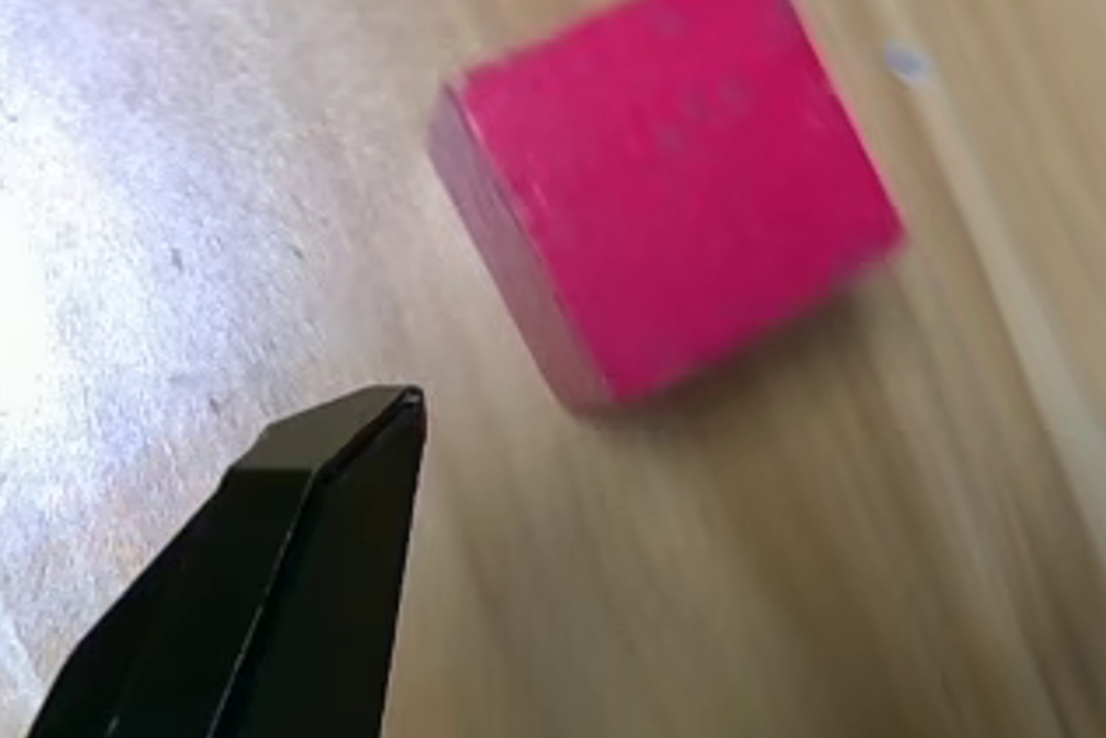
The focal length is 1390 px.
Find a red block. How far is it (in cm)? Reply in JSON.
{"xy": [666, 190], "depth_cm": 14.8}
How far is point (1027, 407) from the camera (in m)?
0.197
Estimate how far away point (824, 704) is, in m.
0.189
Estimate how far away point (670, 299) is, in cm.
14.8
